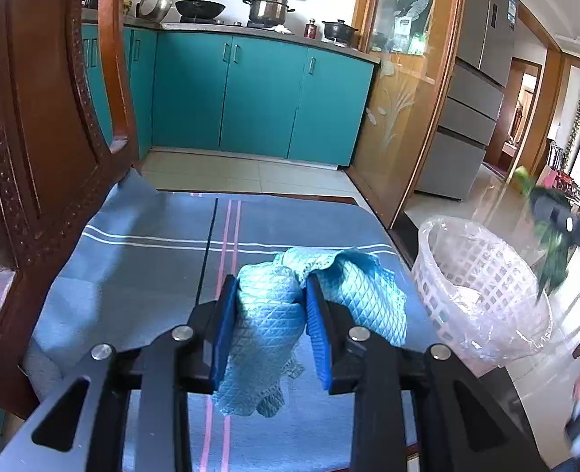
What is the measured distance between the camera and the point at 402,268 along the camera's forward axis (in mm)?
359

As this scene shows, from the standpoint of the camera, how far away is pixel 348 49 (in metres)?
1.267

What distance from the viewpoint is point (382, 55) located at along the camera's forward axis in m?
1.307

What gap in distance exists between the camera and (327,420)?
0.616ft

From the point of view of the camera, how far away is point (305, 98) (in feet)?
4.683

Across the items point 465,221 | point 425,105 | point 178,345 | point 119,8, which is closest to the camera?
point 178,345

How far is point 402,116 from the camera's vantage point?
3.859 ft

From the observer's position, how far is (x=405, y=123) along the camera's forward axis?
1152 mm

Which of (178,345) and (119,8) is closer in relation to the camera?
(178,345)

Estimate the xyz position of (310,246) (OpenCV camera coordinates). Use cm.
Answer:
(2.7, 1.4, 36.8)

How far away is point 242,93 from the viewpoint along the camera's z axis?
4.425 feet

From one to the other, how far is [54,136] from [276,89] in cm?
141.1

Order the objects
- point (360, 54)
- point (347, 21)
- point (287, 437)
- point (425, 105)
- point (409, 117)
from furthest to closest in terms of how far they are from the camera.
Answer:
point (347, 21) → point (360, 54) → point (409, 117) → point (425, 105) → point (287, 437)

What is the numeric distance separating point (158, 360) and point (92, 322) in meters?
0.219

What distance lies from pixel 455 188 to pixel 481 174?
6.004 feet

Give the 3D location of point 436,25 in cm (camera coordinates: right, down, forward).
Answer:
(68.3, -90.9, 80.8)

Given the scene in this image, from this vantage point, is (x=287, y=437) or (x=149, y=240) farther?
(x=149, y=240)

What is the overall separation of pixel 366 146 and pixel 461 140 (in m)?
0.735

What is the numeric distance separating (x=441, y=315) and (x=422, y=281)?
54 mm

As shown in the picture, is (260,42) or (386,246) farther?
(260,42)

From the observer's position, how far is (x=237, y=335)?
10.1cm

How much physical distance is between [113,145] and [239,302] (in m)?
0.344

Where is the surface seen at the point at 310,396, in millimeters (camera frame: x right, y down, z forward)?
(20, 138, 206)
